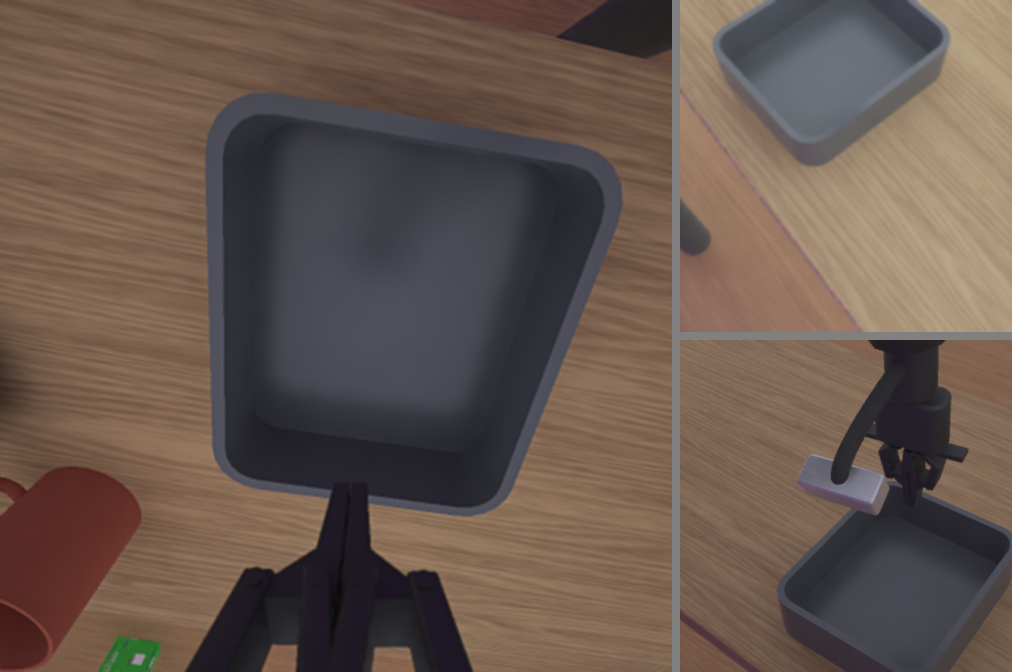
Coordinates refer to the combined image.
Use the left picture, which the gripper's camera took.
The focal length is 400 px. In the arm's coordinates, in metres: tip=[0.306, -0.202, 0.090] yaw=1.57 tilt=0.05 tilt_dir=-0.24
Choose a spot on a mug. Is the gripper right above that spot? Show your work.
Mug: pixel (27, 567)
Spot straight below the gripper: (370, 327)
Gap right in the image ~ -0.223 m
Gap up in the image ~ -0.138 m
Image right, in the arm's axes = (cos(yaw), sin(yaw)) = (cos(1.57), sin(1.57)) = (0.001, 1.000)
Image up, in the arm's axes = (-sin(yaw), cos(yaw)) = (-1.000, 0.001)
Move = gap right * image right + gap up * image up = -0.223 * (0.001, 1.000) + (-0.138) * (-1.000, 0.001) = (0.138, -0.223) m
Goal = tip + move = (0.306, -0.202) + (0.138, -0.223) = (0.444, -0.425) m
Length of the move = sqrt(0.138**2 + (-0.223)**2) = 0.262 m
Lined up (within 0.02 m)? 0.262 >= 0.02, so no
